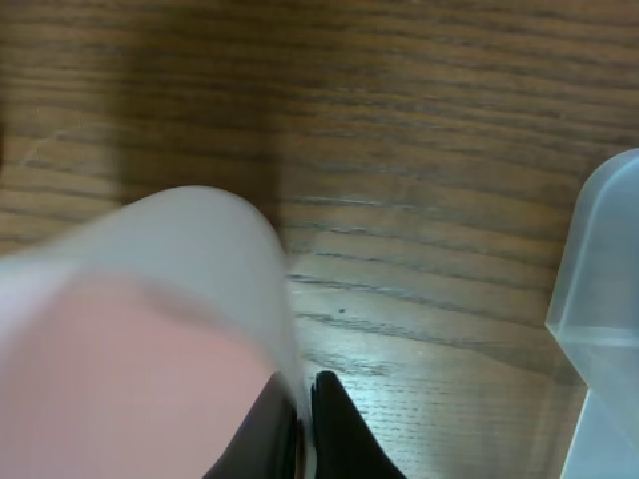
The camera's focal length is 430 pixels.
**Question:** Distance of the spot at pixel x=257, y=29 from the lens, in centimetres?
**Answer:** 13.2 centimetres.

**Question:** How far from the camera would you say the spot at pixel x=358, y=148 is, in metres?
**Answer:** 0.145 metres.

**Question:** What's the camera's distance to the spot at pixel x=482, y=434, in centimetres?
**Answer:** 18.7 centimetres.

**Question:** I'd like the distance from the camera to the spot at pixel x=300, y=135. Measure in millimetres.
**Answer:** 143 millimetres.

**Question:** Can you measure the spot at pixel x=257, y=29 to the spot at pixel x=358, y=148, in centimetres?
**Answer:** 4.9 centimetres.

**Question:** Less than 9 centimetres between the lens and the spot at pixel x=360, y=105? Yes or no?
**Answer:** No.

